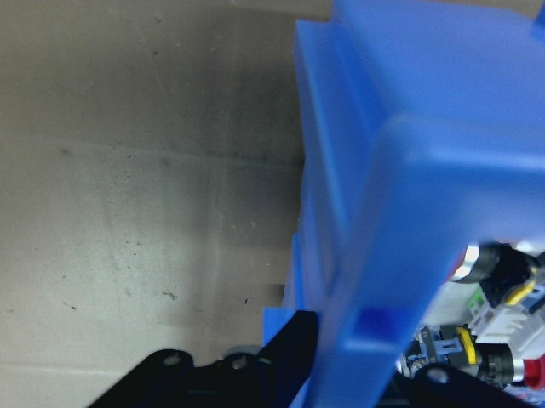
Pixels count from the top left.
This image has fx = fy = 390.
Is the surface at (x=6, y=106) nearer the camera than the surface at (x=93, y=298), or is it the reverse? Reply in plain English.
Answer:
Pretty sure it's the surface at (x=6, y=106).
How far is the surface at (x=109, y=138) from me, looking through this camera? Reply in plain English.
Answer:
Looks like 23.6 cm.
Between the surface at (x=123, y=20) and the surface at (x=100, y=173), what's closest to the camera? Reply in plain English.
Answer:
The surface at (x=123, y=20) is closer.
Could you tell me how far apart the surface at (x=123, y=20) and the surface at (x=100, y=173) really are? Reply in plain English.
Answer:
It comes to 9.5 cm.
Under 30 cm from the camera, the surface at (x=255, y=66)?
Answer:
Yes
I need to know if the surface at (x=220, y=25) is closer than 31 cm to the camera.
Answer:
Yes
